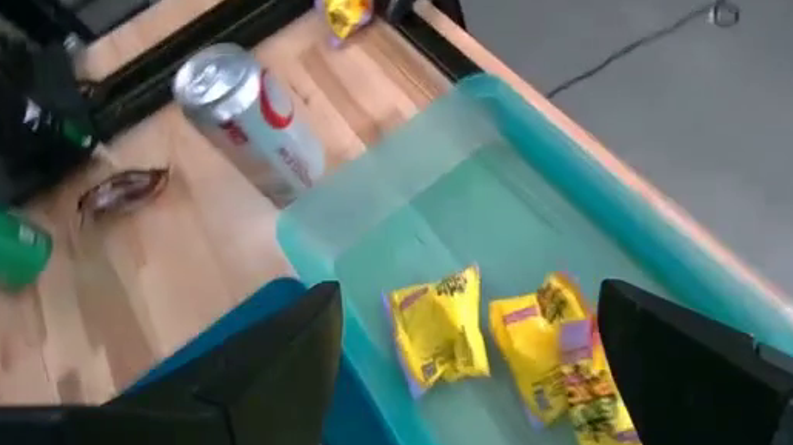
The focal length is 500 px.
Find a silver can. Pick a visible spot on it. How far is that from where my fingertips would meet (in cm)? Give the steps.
Where the fingertips would meet: at (478, 301), depth ≈ 10.9 cm
Silver can: at (244, 120), depth ≈ 33.6 cm
Ahead = object depth − fingertip depth = 33.6 − 10.9 = 22.7 cm
Right of the fingertips ≈ -13.6 cm
Down from the fingertips ≈ -8.2 cm
Straight-line distance = √(ahead² + right² + down²) = √(22.7² + (-13.6)² + (-8.2)²) = 27.7 cm
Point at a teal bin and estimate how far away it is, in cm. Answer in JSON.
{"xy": [545, 216], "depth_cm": 36.0}
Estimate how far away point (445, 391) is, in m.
0.321
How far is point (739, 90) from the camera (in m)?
1.348
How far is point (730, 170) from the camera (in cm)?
124.7
